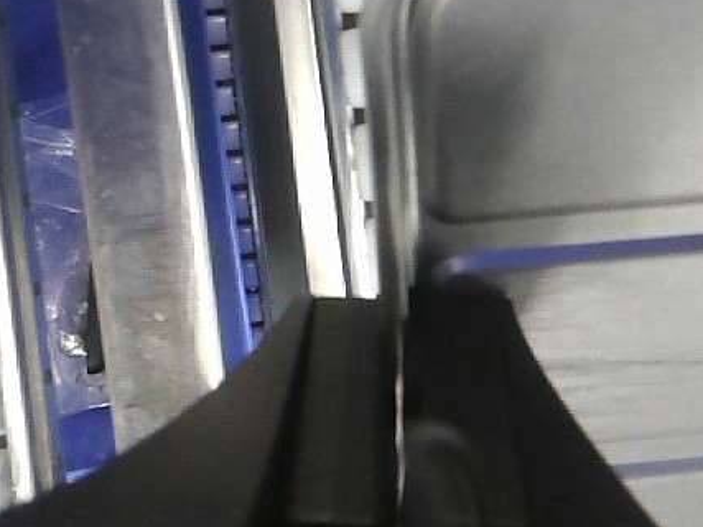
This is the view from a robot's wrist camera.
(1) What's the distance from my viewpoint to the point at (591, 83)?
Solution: 10.4 centimeters
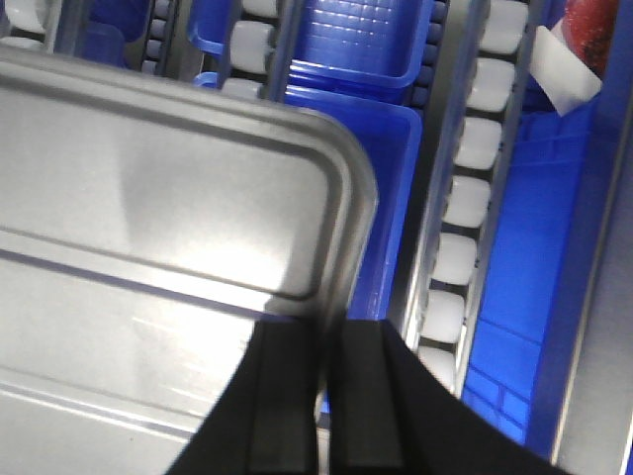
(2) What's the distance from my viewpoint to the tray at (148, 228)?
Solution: 12.5 centimeters
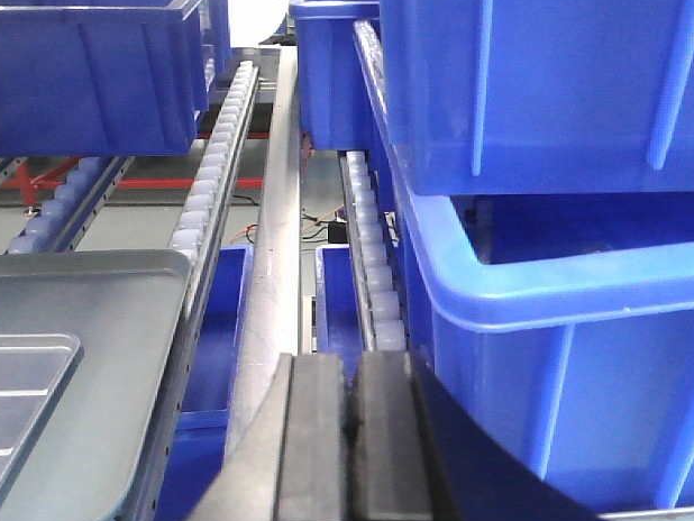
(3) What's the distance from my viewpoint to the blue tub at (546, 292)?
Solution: 18.6 centimeters
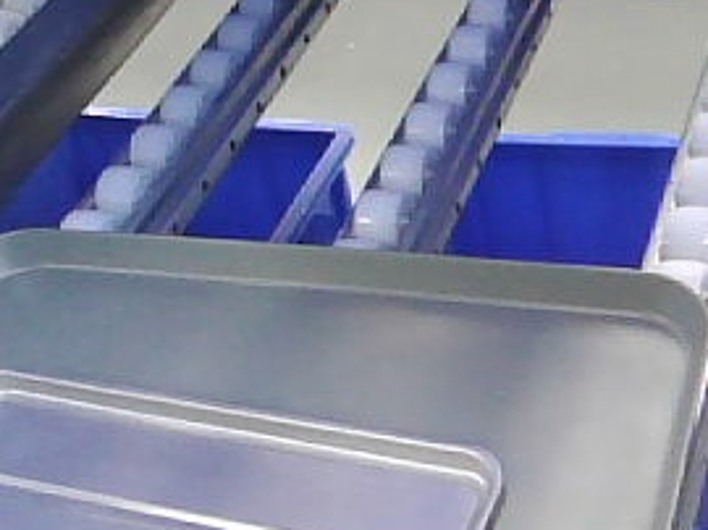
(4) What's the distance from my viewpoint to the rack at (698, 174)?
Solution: 58.6 centimeters
